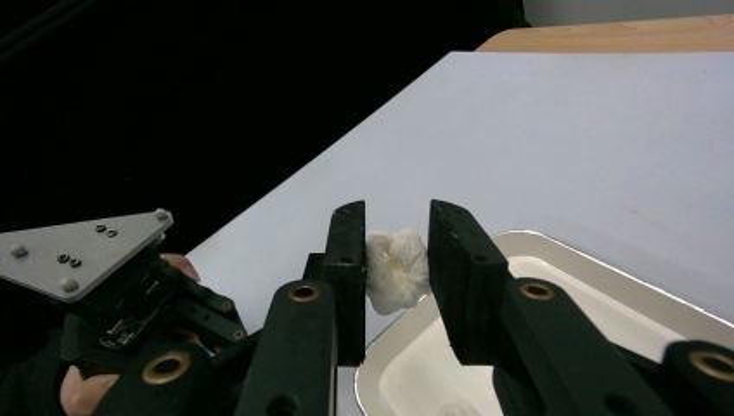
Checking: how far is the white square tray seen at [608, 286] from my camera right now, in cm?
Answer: 20.0 cm
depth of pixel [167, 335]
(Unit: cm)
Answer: 22.2 cm
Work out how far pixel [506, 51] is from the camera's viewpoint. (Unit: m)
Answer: 0.528 m
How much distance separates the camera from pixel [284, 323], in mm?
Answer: 62 mm
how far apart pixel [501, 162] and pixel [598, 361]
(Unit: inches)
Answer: 11.8 in
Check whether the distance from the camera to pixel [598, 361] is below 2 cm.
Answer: no
